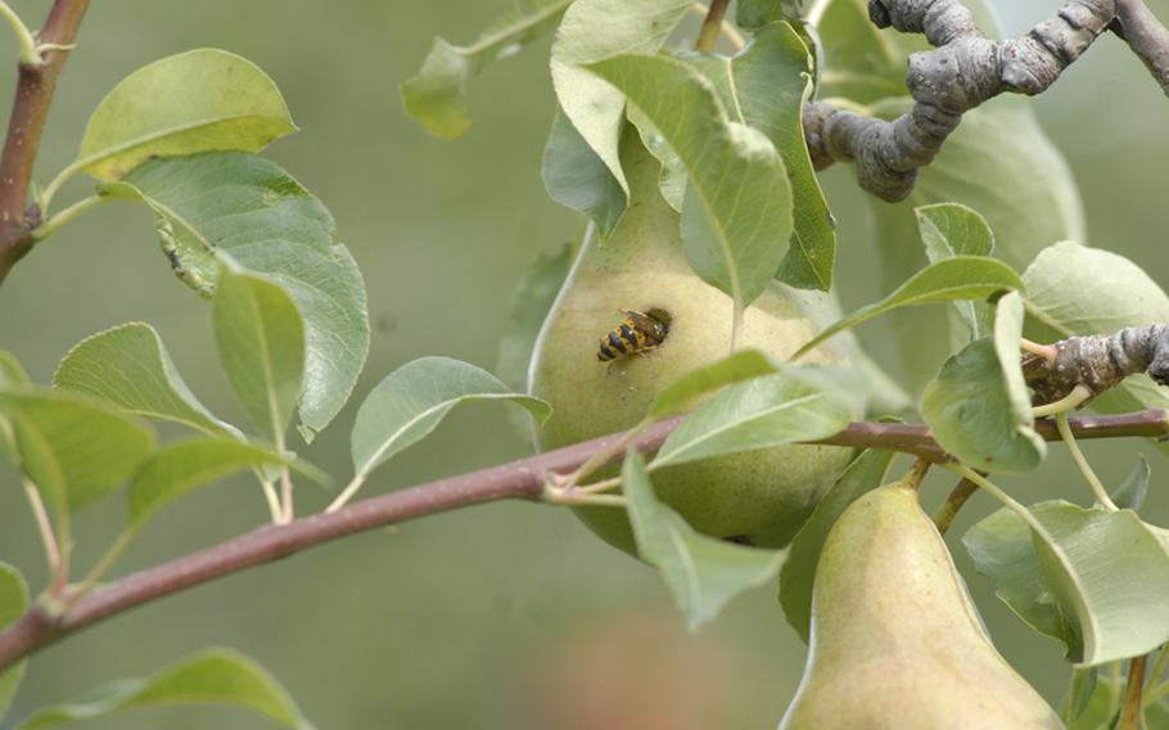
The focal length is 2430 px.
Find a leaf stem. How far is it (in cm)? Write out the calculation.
Pixel: (44, 530)
Opposite edges: (27, 480), (61, 582)
Size in pixels = sqrt((61 - 27)^2 + (582 - 480)^2) = 108 px
Real size ≈ 1.9 cm
Depth = focal length * real size / size in pixels = 2430 * 1.9 / 108 = 42.8 cm
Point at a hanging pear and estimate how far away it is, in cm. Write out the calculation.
Pixel: (668, 355)
Opposite edges: (622, 143), (768, 544)
Size in pixels = sqrt((768 - 622)^2 + (544 - 143)^2) = 427 px
Real size ≈ 9.1 cm
Depth = focal length * real size / size in pixels = 2430 * 9.1 / 427 = 51.8 cm
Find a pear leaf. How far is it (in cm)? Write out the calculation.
Pixel: (266, 247)
Opposite edges: (174, 160), (361, 365)
Size in pixels = sqrt((361 - 174)^2 + (365 - 160)^2) = 277 px
Real size ≈ 5.8 cm
Depth = focal length * real size / size in pixels = 2430 * 5.8 / 277 = 50.9 cm
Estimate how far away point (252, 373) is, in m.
0.44
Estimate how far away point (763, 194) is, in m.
0.46
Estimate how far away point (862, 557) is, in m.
0.49
